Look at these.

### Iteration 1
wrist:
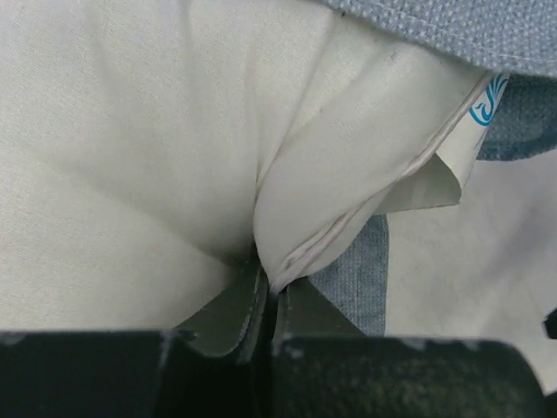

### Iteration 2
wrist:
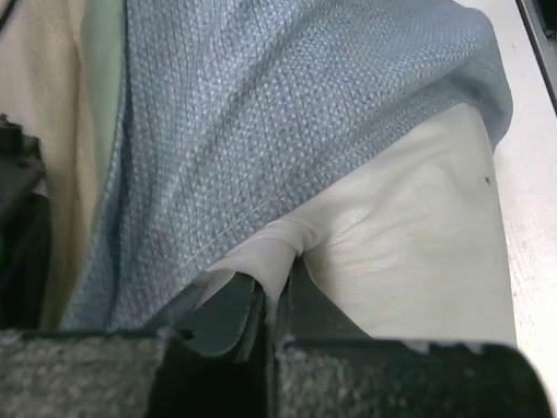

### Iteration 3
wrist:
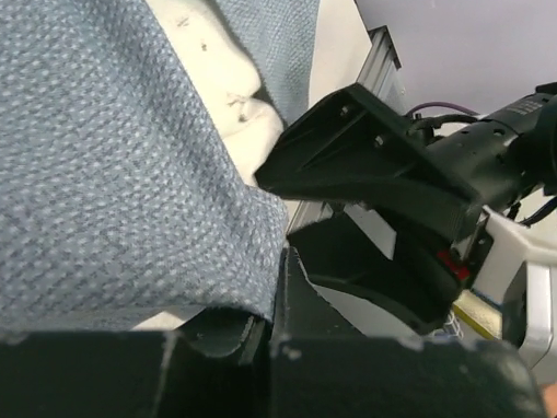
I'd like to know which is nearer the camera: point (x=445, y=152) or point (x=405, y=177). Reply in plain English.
Between point (x=445, y=152) and point (x=405, y=177), the one that comes first in depth is point (x=405, y=177).
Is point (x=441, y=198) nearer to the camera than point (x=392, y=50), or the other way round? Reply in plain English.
Measured from the camera, the closer of point (x=392, y=50) and point (x=441, y=198) is point (x=441, y=198).
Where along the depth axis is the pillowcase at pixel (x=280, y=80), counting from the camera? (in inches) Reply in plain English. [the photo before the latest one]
The camera is separated from the pillowcase at pixel (x=280, y=80) by 5.3 inches.
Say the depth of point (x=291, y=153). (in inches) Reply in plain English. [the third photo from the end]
Point (x=291, y=153) lies at roughly 4.1 inches from the camera.
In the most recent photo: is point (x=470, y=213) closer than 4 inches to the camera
No.
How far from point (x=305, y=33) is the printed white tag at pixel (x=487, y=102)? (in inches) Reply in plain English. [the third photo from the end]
The vector from the printed white tag at pixel (x=487, y=102) to point (x=305, y=33) has a length of 2.4 inches.
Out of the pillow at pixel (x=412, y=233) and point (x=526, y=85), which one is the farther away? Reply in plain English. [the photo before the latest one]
Checking the pillow at pixel (x=412, y=233) against point (x=526, y=85), the farther from the camera turns out to be point (x=526, y=85).
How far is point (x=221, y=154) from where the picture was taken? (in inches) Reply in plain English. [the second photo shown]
The depth of point (x=221, y=154) is 5.2 inches.
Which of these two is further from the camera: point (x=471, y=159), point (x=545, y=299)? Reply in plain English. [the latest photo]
Comparing point (x=471, y=159) with point (x=545, y=299), the object at greater depth is point (x=471, y=159).
